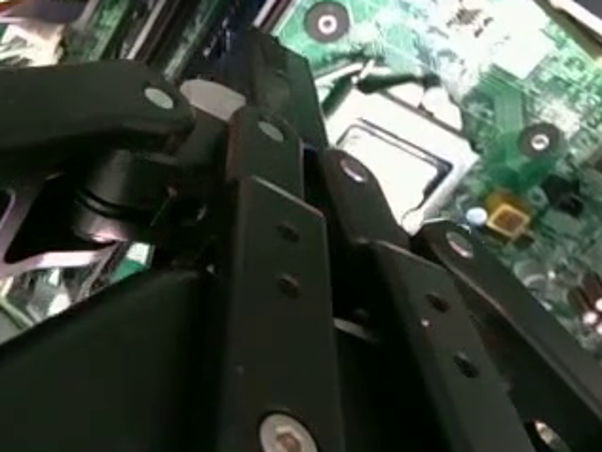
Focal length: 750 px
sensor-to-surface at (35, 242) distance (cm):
10.4
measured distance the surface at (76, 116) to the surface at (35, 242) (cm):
2.0
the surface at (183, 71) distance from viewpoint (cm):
19.6
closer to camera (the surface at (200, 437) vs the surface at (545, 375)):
surface at (200, 437)
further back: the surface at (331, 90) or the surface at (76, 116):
surface at (331, 90)
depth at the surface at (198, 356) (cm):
7.8
